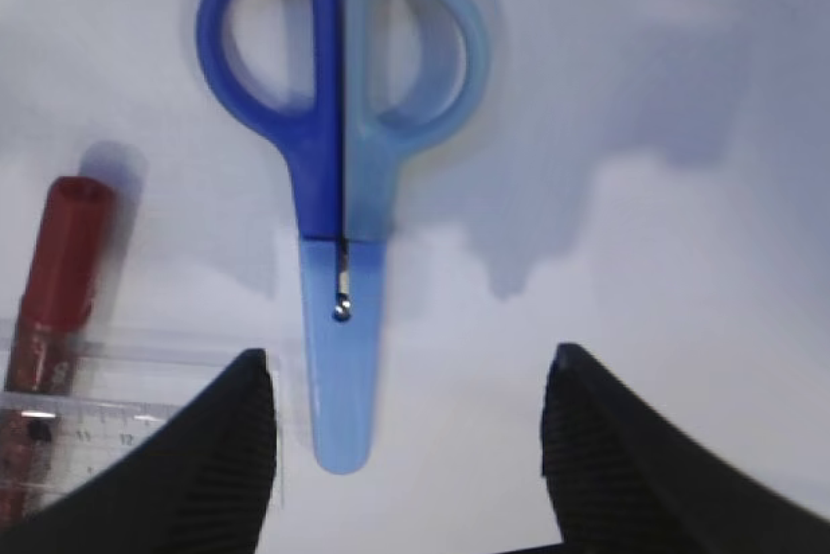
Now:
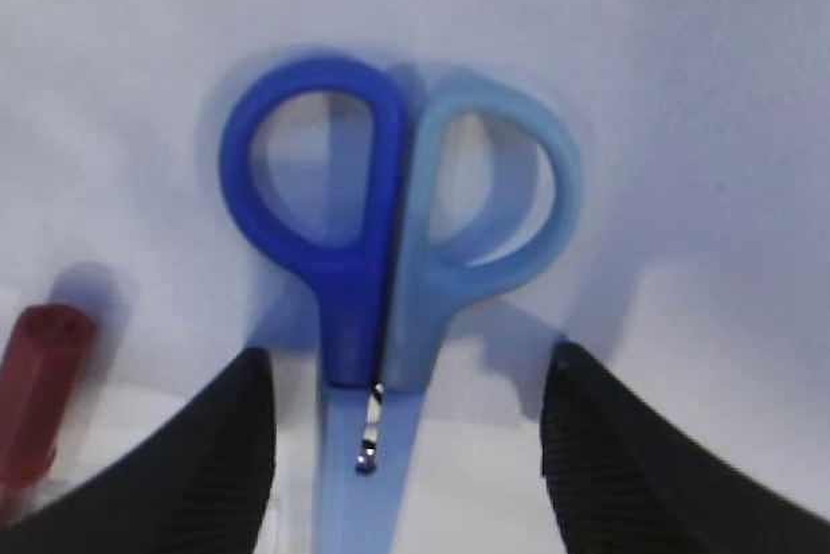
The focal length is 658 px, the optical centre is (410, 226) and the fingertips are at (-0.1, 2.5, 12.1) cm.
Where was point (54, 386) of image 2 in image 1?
[84, 248]
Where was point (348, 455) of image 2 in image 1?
[326, 304]
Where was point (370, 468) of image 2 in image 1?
[345, 317]
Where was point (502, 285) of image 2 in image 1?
[431, 140]
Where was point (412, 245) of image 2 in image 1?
[354, 109]
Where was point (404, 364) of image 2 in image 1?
[362, 218]
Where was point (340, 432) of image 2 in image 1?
[317, 282]
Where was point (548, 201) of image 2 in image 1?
[462, 62]
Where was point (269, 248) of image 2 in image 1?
[244, 119]
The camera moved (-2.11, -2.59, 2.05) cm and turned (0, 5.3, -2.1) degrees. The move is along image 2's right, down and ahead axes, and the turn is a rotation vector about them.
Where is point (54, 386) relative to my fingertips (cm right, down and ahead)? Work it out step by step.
Match in image 1: (84, 248)
Lens distortion: small
Without the rotation = (84, 248) rotated by (0, -5.3, 2.1) degrees = (4, 235)
Shift in y = 235 − 386 = -151 px
Pixels from centre = 235 − 226 = 9 px
Depth = (focal length × move down − pixels from centre × move ahead) ÷ shift = (658 × (-2.59) − 9 × 2.05) ÷ (-151) = (-1704.22 − 18.45) ÷ (-151) = -1722.67 ÷ (-151) = 11.4 cm
Right of the camera = (x − centre x) × depth ÷ focal length = (54 − 410) × 11.4 ÷ 658 = -6.2 cm
Down from the camera = (y − centre y) × depth ÷ focal length = (386 − 226) × 11.4 ÷ 658 = 2.8 cm
Offset = (right, down, depth) − fingertips = (-6.2, 2.8, 11.4) − (-0.1, 2.5, 12.1) = (-6.1, 0.3, -0.7) cm
Is that point where the fingertips would close? no
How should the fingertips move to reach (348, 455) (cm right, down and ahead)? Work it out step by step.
Match in image 1: (326, 304)
Lens distortion: small
Without the rotation = (326, 304) rotated by (0, -5.3, 2.1) degrees = (260, 301)
Shift in y = 301 − 455 = -154 px
Pixels from centre = 301 − 226 = 75 px
Depth = (focal length × move down − pixels from centre × move ahead) ÷ shift = (658 × (-2.59) − 75 × 2.05) ÷ (-154) = (-1704.22 − 153.75) ÷ (-154) = -1857.97 ÷ (-154) = 12.1 cm
Right of the camera = (x − centre x) × depth ÷ focal length = (348 − 410) × 12.1 ÷ 658 = -1.1 cm
Down from the camera = (y − centre y) × depth ÷ focal length = (455 − 226) × 12.1 ÷ 658 = 4.2 cm
Offset = (right, down, depth) − fingertips = (-1.1, 4.2, 12.1) − (-0.1, 2.5, 12.1) = (-1.0, 1.7, 0.0) cm
Is that point where the fingertips would close? maybe
